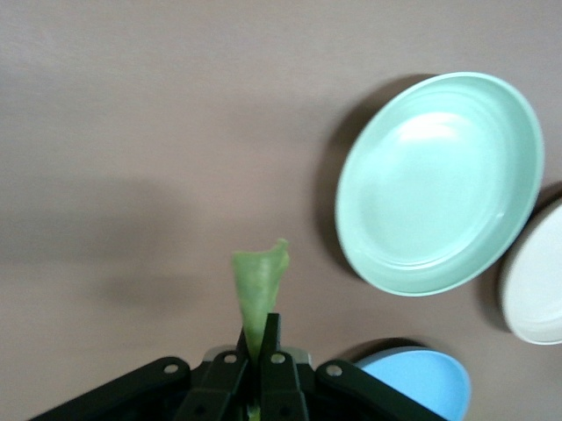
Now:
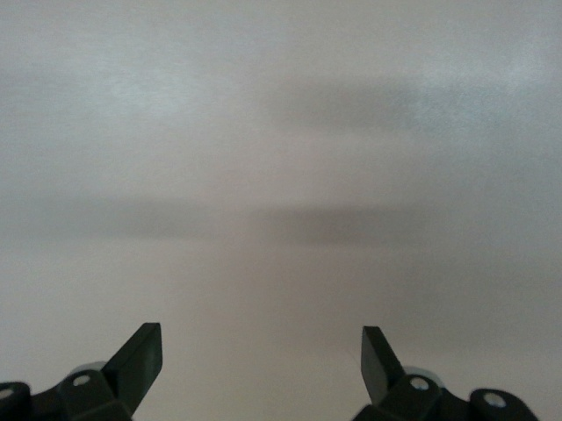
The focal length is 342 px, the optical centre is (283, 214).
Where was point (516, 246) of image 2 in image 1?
[160, 125]
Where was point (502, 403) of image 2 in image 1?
on the gripper
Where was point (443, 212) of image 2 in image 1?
[34, 71]
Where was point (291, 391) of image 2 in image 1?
out of view
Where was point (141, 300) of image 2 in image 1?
out of view
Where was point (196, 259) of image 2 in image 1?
out of view
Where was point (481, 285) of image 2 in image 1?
[128, 181]
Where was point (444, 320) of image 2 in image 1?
[93, 231]
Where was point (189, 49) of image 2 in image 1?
out of view
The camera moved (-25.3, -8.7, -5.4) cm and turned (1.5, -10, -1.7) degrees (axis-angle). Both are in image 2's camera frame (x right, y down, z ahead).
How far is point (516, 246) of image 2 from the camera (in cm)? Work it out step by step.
In image 1: (160, 125)
Lens distortion: small
With the camera's turn undone = (160, 125) rotated by (-1.5, 10, 1.7) degrees = (227, 136)
Shift in x = 227 − 516 = -289 px
Pixels from centre = 227 − 283 = -56 px
Depth = (focal length × move right − pixels from centre × move ahead) ÷ shift = (342 × (-25.3) − (-56) × (-5.4)) ÷ (-289) = (-8652.6 − 302.4) ÷ (-289) = -8955 ÷ (-289) = 31.0 cm
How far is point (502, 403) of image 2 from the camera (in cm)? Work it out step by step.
In image 1: it moves with the camera, so can't triangulate
Depth ≈ 9.3 cm
